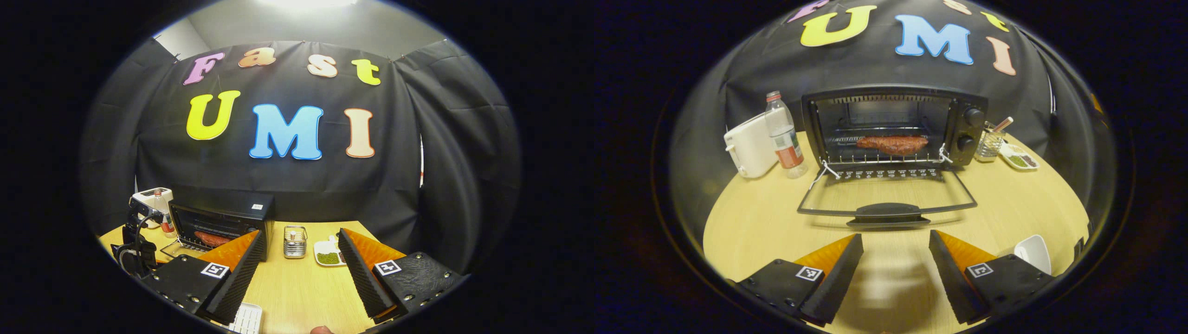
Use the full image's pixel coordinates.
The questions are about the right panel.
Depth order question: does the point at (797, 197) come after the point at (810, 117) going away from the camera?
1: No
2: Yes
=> 2
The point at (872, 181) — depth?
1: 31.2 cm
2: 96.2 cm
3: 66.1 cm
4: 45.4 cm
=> 1
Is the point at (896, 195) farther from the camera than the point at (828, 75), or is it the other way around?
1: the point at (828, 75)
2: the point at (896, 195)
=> 1
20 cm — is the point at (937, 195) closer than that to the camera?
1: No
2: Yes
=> 1
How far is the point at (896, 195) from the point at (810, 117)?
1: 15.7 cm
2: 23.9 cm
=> 2
